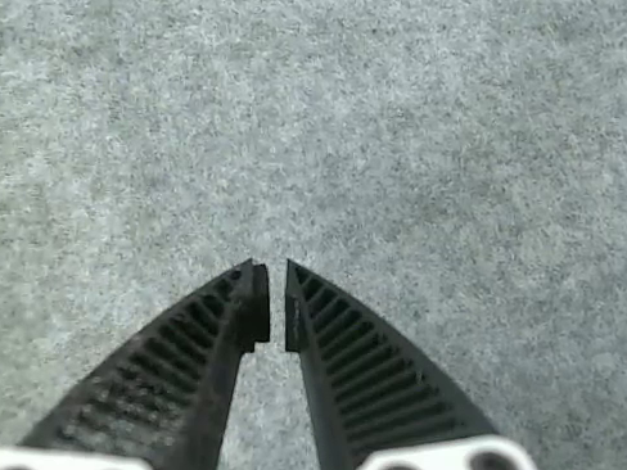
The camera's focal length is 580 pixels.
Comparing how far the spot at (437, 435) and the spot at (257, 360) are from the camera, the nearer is the spot at (437, 435).
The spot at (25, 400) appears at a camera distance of 7.5 in.
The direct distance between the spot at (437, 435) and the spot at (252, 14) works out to 6.6 in.
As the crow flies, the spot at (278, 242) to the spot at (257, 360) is 1.5 in.
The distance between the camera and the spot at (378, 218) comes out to 7.5 in.
